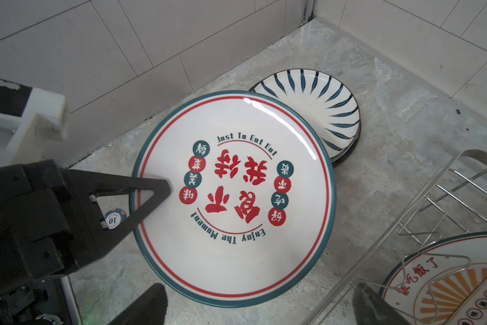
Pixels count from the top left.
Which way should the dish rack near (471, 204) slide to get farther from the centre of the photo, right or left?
Right
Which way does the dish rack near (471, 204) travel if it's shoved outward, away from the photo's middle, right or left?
Right
